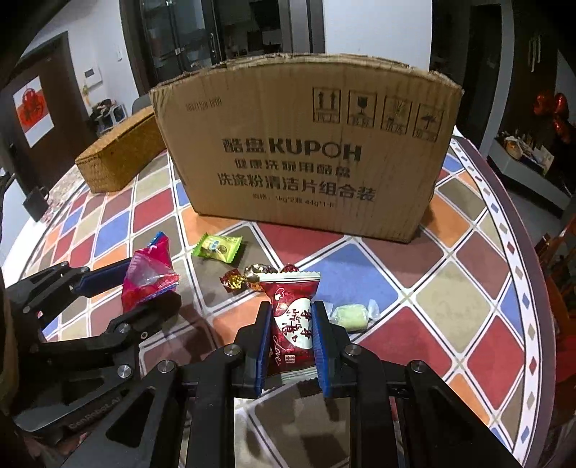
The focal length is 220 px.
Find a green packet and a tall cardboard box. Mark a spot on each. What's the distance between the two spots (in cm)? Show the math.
Green packet: at (217, 248), depth ≈ 18.9 cm
Tall cardboard box: at (306, 143), depth ≈ 13.7 cm
Difference in the image plane ≈ 10.2 cm
Depth difference = 18.9 − 13.7 = 5.2 cm
Total distance = √(difference in the image plane² + depth difference²) = √(10.2² + 5.2²) = 11.4 cm
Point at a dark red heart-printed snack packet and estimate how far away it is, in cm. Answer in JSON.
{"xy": [289, 324], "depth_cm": 10.6}
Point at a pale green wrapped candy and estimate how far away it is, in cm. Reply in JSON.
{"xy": [351, 317], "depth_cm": 14.7}
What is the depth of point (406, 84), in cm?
8.5
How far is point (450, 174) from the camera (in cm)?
26.6
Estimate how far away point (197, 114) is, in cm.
13.1
